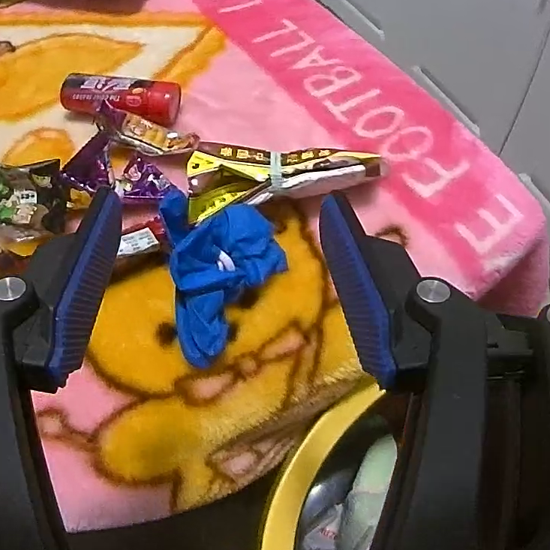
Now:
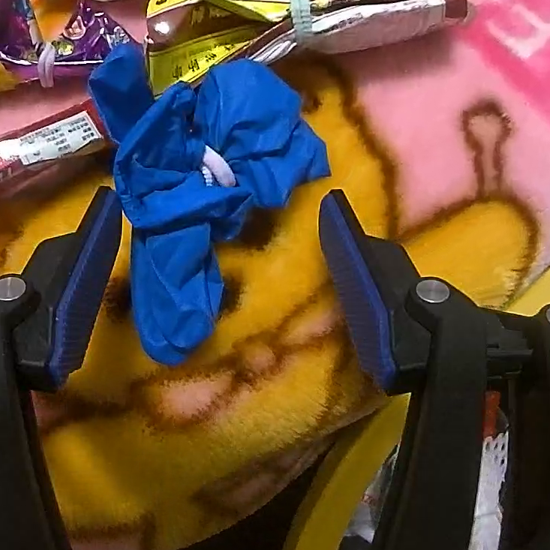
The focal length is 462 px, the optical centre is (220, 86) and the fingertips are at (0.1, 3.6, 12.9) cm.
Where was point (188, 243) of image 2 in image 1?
[212, 300]
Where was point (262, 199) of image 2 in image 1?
[250, 280]
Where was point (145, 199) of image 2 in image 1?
[188, 275]
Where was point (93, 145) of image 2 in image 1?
[153, 248]
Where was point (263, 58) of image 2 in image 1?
[253, 203]
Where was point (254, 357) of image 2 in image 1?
[245, 365]
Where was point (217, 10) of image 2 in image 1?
[227, 172]
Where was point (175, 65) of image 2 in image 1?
[203, 204]
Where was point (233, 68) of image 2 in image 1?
[236, 207]
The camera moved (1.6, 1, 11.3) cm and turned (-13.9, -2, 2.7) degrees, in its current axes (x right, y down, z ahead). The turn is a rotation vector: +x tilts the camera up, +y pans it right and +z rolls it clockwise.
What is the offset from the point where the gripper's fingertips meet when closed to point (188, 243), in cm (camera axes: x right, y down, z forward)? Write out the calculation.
Same point in image 1: (212, 300)
Lens distortion: too large to triangulate
Depth by eye: about 11.6 cm
Right of the camera: about -0.8 cm
Down from the camera: about 4.1 cm
Offset = (right, down, depth) - fingertips = (-0.8, 4.1, 11.6) - (0.1, 3.6, 12.9) = (-0.9, 0.5, -1.3) cm
Between the fingers? yes
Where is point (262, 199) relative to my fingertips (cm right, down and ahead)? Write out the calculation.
Same point in image 1: (250, 280)
Lens distortion: too large to triangulate
Depth by eye: about 12.8 cm
Right of the camera = (x - centre x) * depth / focal length = (262 - 220) * 12.8 / 462 = 1.2 cm
Down from the camera = (y - centre y) * depth / focal length = (199 - 86) * 12.8 / 462 = 3.1 cm
Offset = (right, down, depth) - fingertips = (1.2, 3.1, 12.8) - (0.1, 3.6, 12.9) = (1.1, -0.5, -0.1) cm
Between the fingers? yes
